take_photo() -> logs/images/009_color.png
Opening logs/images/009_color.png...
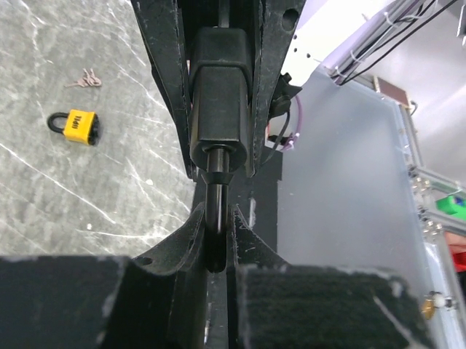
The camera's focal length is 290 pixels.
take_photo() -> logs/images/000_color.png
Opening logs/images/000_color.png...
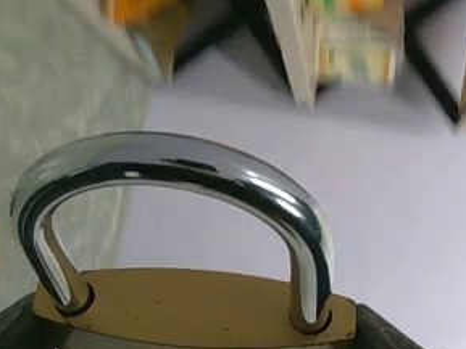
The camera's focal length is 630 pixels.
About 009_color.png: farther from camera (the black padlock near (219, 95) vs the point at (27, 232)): the point at (27, 232)
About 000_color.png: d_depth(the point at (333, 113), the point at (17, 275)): 10 in
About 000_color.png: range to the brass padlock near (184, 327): 5 in
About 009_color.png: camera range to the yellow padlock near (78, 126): 16 in
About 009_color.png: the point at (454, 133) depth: 42 in
